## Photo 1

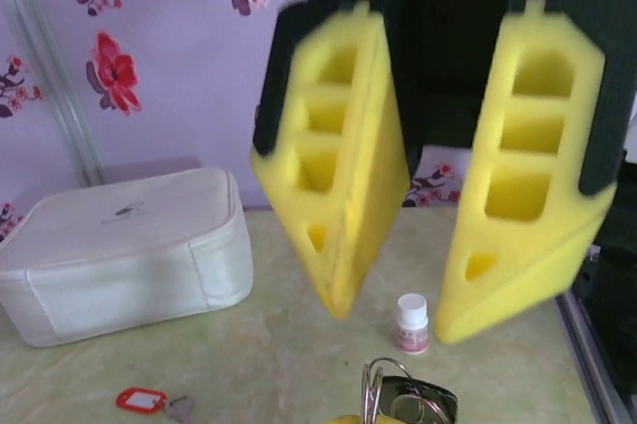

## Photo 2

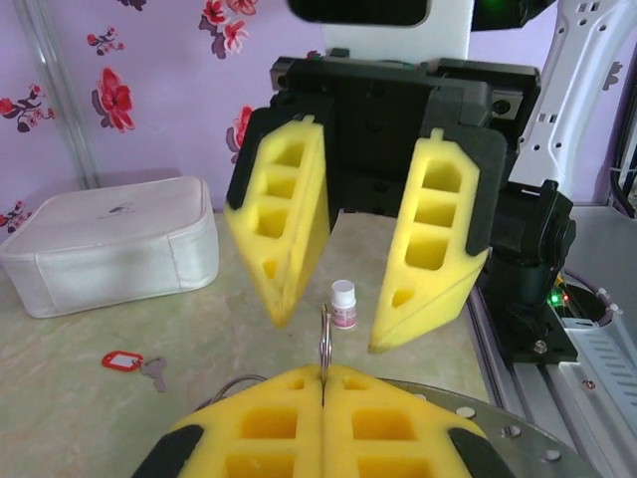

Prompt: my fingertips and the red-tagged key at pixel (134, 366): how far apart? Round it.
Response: 38 cm

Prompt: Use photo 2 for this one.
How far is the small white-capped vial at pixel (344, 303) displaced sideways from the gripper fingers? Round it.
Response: 2 cm to the right

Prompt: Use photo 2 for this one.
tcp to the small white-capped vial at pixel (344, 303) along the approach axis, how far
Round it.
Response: 27 cm

